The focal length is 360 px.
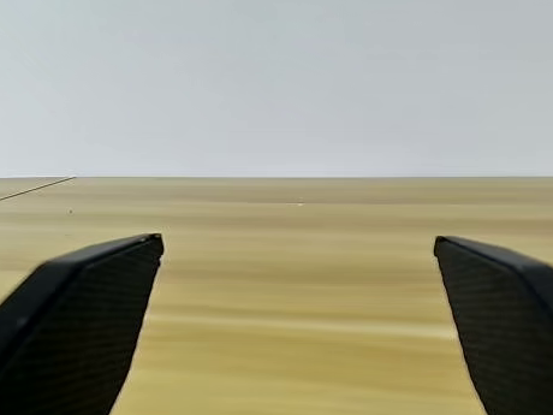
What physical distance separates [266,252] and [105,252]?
30.5cm

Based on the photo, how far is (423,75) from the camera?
0.52 metres

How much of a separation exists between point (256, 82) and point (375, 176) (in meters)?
0.24

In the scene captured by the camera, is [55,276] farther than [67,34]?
No

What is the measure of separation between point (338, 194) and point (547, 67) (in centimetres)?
34.1

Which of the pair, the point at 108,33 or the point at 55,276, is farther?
the point at 108,33

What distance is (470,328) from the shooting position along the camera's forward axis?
0.08m

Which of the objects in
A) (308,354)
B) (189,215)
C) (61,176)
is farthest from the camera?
(61,176)

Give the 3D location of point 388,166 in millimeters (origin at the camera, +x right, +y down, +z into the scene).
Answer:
(181, -66, 577)

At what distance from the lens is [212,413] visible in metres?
0.20

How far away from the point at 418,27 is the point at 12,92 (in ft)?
2.17

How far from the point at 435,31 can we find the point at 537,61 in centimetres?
14.8

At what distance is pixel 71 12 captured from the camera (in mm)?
579

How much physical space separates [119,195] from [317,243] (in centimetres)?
36.6

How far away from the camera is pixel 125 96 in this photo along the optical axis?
1.986ft

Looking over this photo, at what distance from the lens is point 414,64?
0.52m

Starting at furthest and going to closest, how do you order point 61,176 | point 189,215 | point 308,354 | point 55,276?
1. point 61,176
2. point 189,215
3. point 308,354
4. point 55,276

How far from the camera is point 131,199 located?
0.58 meters

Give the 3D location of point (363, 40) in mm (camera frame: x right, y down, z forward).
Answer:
(128, -245, 524)

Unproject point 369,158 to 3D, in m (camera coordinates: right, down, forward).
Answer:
(0.150, -0.080, 0.578)

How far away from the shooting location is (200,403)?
0.20m

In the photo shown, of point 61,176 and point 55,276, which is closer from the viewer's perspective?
point 55,276

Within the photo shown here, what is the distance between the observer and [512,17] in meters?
0.48
